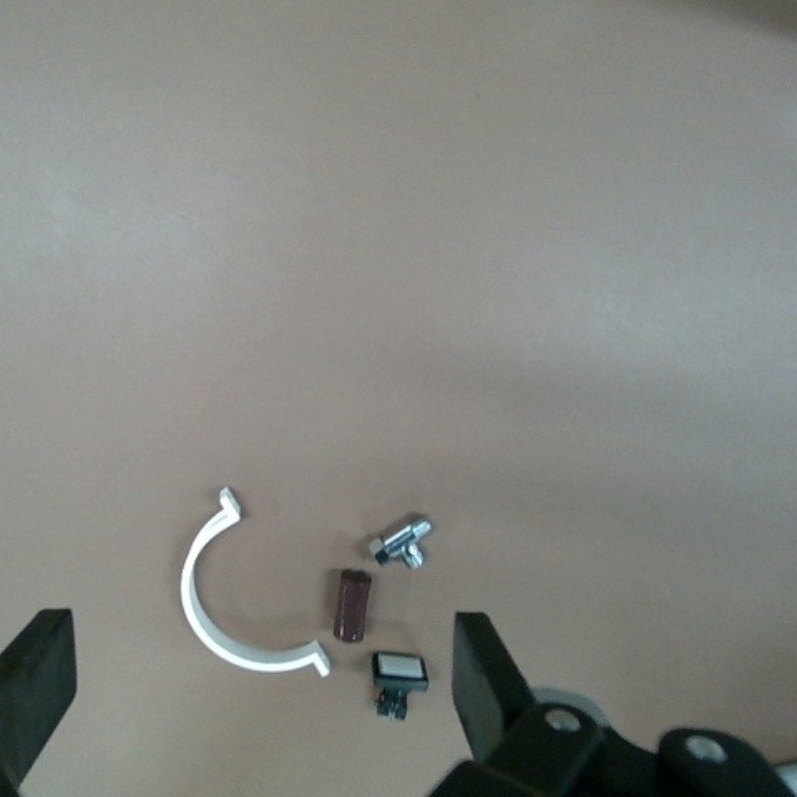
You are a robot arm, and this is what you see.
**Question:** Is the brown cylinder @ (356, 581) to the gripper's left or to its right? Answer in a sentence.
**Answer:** To line up with the brown cylinder @ (356, 581), the gripper must shift right.

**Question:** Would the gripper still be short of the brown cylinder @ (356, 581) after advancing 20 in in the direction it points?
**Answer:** nope

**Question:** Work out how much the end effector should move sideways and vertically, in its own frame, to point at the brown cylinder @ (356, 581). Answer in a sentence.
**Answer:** The alignment correction needed for the brown cylinder @ (356, 581) in gripper coordinates is 2.2 in right and 5.3 in down.

